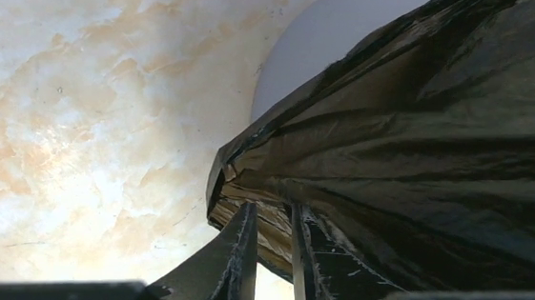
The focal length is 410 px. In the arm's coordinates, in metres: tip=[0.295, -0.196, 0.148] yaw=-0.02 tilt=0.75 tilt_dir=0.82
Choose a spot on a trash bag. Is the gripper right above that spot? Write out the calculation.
Trash bag: pixel (470, 147)
Spot straight below the gripper: (235, 182)
Error right in the image ≈ 0.041 m
Error up in the image ≈ 0.030 m
Image right, in the arm's axes = (cos(yaw), sin(yaw)) = (cos(-0.02), sin(-0.02)) = (1.000, -0.020)
Image up, in the arm's axes = (-sin(yaw), cos(yaw)) = (0.020, 1.000)
Move = error right * image right + error up * image up = 0.041 * (1.000, -0.020) + 0.030 * (0.020, 1.000) = (0.042, 0.029) m
Target = tip + move = (0.295, -0.196) + (0.042, 0.029) = (0.337, -0.167) m
Length of the move = sqrt(0.042^2 + 0.029^2) = 0.051 m
Lined up (within 0.02 m)? 0.051 >= 0.02, so no
